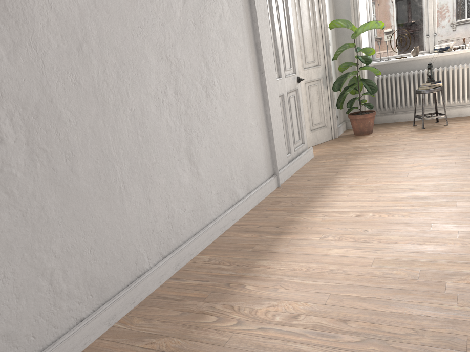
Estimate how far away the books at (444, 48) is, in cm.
653.9
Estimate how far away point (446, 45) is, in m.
6.513
